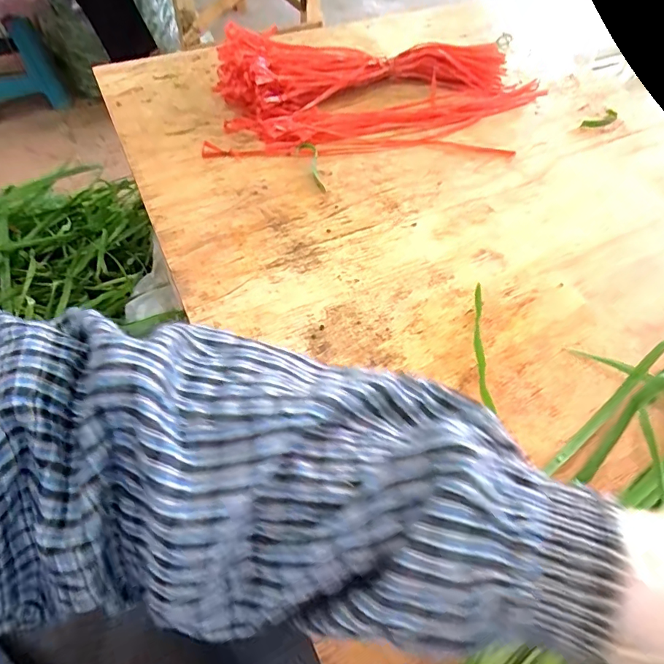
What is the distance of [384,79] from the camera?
53.4cm

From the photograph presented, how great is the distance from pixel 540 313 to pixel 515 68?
385mm

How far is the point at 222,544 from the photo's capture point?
14.0cm

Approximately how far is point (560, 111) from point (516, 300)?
32.1cm

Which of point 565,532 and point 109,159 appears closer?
point 565,532

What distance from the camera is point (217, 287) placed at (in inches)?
14.39

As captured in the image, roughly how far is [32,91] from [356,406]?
147.7cm

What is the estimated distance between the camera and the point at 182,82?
53.7cm

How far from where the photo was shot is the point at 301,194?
434mm

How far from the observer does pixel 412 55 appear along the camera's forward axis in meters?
0.537

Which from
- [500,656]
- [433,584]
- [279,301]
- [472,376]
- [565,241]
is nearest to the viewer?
[433,584]

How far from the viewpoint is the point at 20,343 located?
153 millimetres

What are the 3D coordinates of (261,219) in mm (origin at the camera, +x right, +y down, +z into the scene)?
(-65, -104, 412)

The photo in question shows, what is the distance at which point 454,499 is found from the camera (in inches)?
5.04

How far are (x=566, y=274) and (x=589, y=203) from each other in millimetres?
107

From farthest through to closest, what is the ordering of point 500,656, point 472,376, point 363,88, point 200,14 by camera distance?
point 200,14 → point 363,88 → point 472,376 → point 500,656

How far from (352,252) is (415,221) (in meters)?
0.074

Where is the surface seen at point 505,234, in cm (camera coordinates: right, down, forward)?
(15.9, -8.9, 41.0)

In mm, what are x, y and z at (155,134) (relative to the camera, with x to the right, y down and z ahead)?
(-184, -205, 466)

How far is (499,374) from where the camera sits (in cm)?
32.6

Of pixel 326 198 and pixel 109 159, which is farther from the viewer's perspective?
pixel 109 159

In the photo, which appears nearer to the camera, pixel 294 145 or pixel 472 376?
pixel 472 376

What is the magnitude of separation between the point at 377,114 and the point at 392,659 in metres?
0.501
